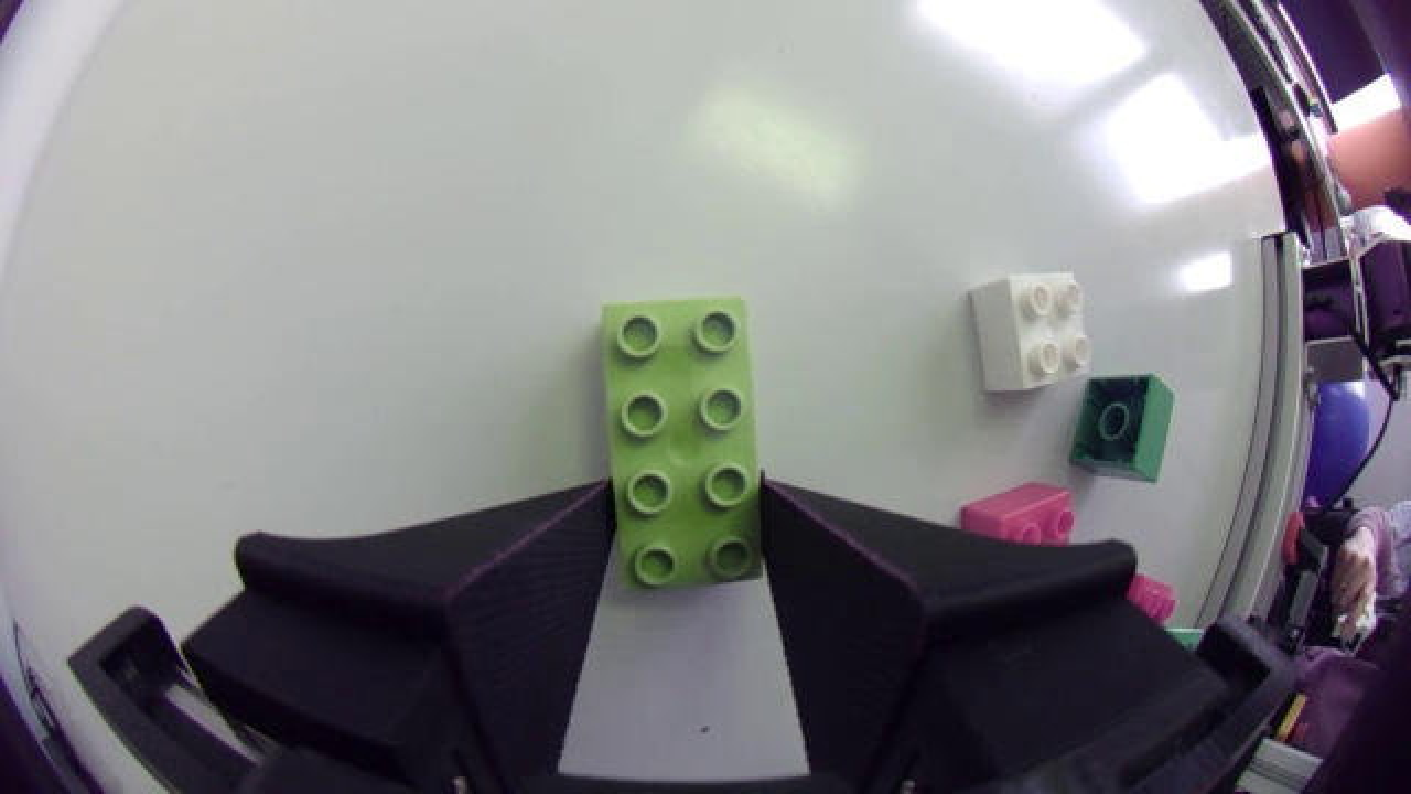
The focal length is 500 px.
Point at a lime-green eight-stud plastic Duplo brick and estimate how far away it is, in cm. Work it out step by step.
Position in the image: (686, 420)
Opposite edges: (672, 300), (692, 584)
Size in the image = √((692 − 672)² + (584 − 300)²) = 285 px
Real size ≈ 6.1 cm
Distance from the camera = focal length × real size / size in the image = 500 × 6.1 / 285 = 10.7 cm
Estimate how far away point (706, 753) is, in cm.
11.7
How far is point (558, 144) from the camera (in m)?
0.125
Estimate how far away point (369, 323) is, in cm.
11.7
